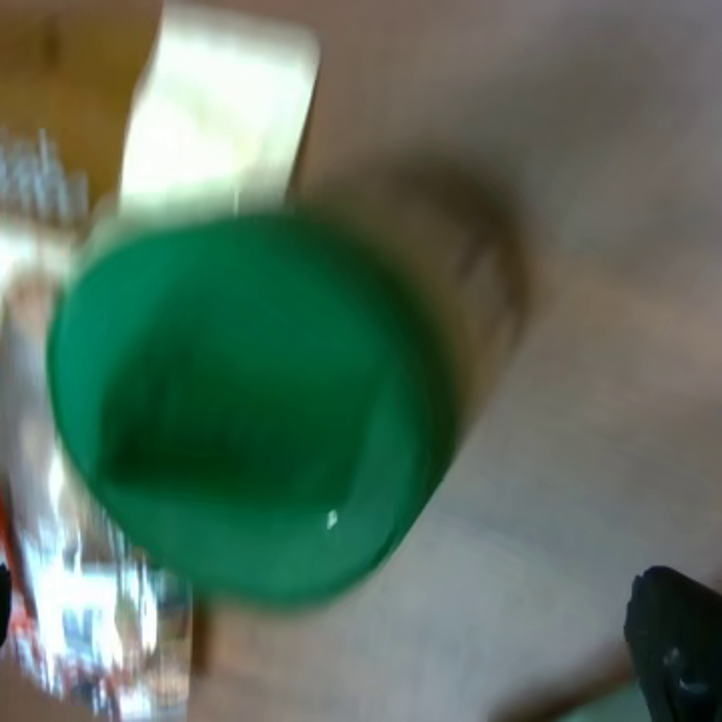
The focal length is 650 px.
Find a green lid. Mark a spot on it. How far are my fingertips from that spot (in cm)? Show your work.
Where the fingertips would meet: pixel (319, 597), depth ≈ 9.5 cm
Green lid: pixel (249, 364), depth ≈ 9.0 cm
Forward = object depth - fingertip depth = 9.0 - 9.5 = -0.5 cm
Right of the fingertips ≈ -1.0 cm
Down from the fingertips ≈ -3.4 cm
Straight-line distance = √(forward² + right² + down²) = √((-0.5)² + (-1.0)² + (-3.4)²) = 3.6 cm
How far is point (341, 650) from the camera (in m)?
0.209
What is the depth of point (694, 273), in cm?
14.0
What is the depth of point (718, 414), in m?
0.145
